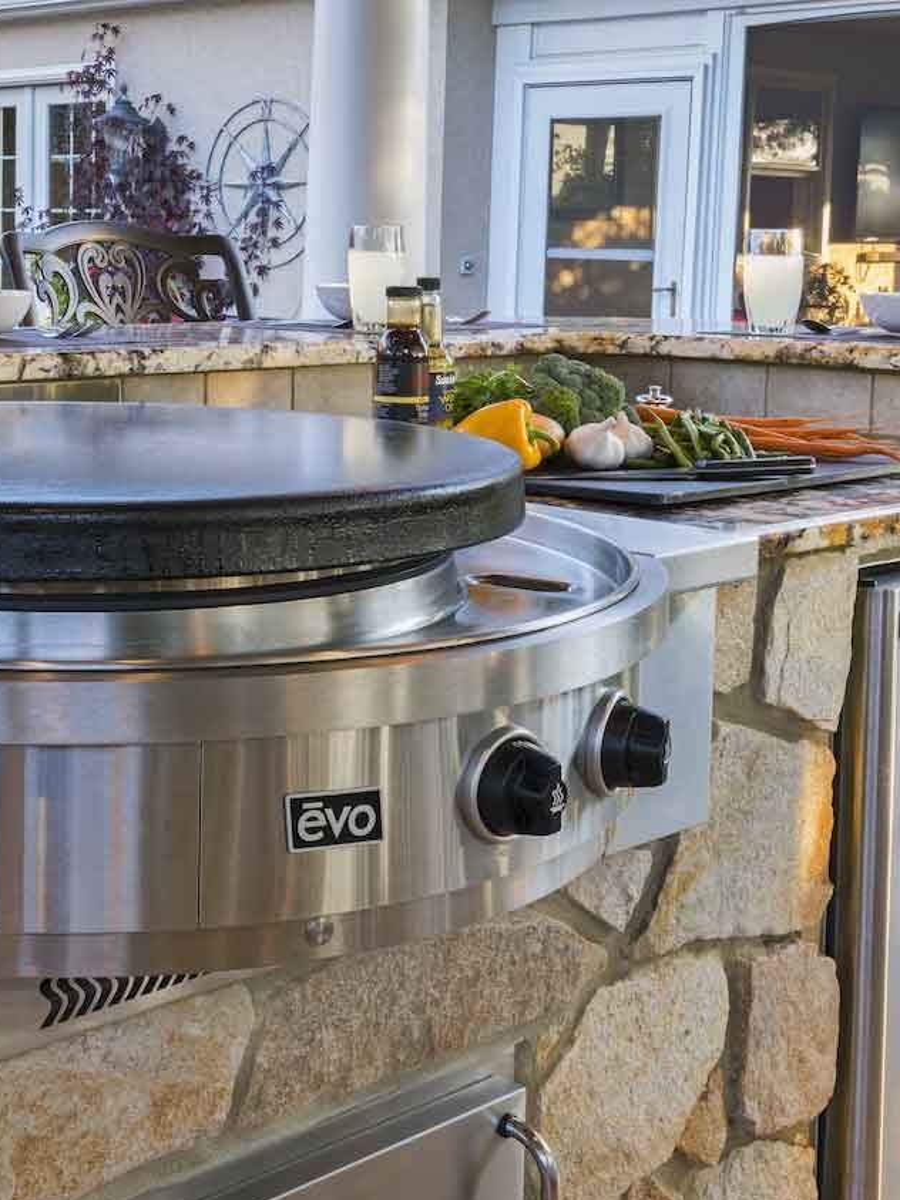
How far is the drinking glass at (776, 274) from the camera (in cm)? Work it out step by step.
Endpoints: (772, 228), (772, 332)
Real span ≈ 14.6 cm
Span in pixels = 332 − 228 = 104 px
Focal length ≈ 2100 px
Depth = focal length × real span / span in pixels = 2100 × 14.6 / 104 = 294.8 cm
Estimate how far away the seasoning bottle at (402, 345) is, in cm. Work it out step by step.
Endpoints: (403, 285), (402, 421)
Real span ≈ 14.3 cm
Span in pixels = √((403 − 402)² + (421 − 285)²) = 136 px
Depth = focal length × real span / span in pixels = 2100 × 14.3 / 136 = 220.8 cm
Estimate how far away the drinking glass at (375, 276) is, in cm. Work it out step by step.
Endpoints: (371, 225), (374, 332)
Real span ≈ 14.0 cm
Span in pixels = √((374 − 371)² + (332 − 225)²) = 107 px
Depth = focal length × real span / span in pixels = 2100 × 14.0 / 107 = 274.8 cm
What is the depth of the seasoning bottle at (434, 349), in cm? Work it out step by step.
Endpoints: (431, 276), (444, 420)
Real span ≈ 15.7 cm
Span in pixels = √((444 − 431)² + (420 − 276)²) = 145 px
Depth = focal length × real span / span in pixels = 2100 × 15.7 / 145 = 227.4 cm
